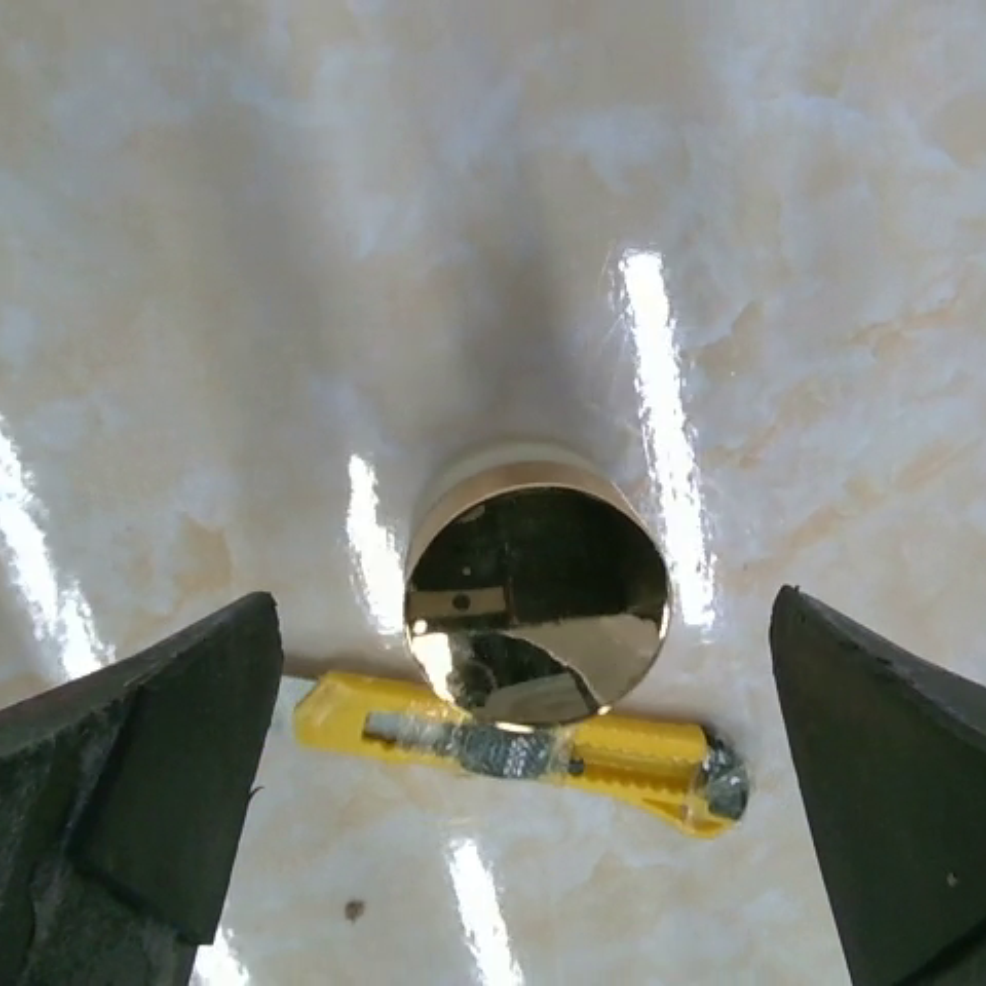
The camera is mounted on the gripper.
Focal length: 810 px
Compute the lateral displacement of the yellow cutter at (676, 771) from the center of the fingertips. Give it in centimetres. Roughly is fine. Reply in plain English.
Maybe 4 centimeters to the right.
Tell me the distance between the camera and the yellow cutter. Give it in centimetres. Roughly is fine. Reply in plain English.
Its depth is about 23 centimeters.
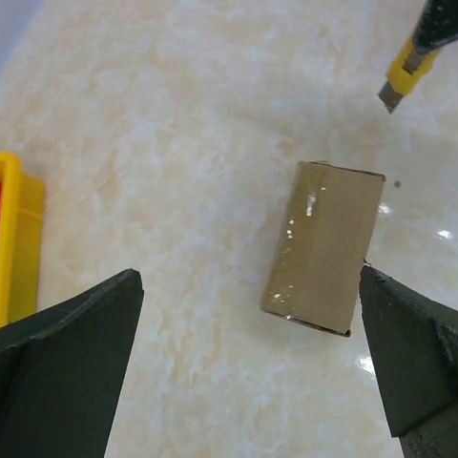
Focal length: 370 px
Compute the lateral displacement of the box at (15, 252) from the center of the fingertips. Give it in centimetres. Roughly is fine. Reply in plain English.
Maybe 25 centimeters to the left.
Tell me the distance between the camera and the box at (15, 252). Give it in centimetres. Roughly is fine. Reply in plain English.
Its depth is about 39 centimeters.
